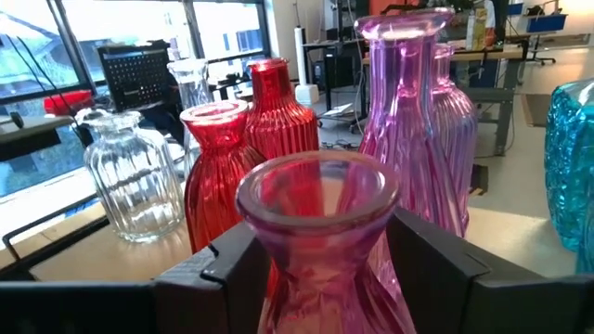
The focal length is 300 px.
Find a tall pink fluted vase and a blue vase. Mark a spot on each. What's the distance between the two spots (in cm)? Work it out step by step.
Tall pink fluted vase: at (401, 137), depth ≈ 12.3 cm
Blue vase: at (570, 125), depth ≈ 16.7 cm
Gap across the image ≈ 11.0 cm
Depth gap = 16.7 - 12.3 = 4.4 cm
Total distance = sqrt(gap across the image^2 + depth gap^2) = sqrt(11.0^2 + 4.4^2) = 11.8 cm
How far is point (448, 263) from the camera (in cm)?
6.8
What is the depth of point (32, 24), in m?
2.723
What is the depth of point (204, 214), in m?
0.169
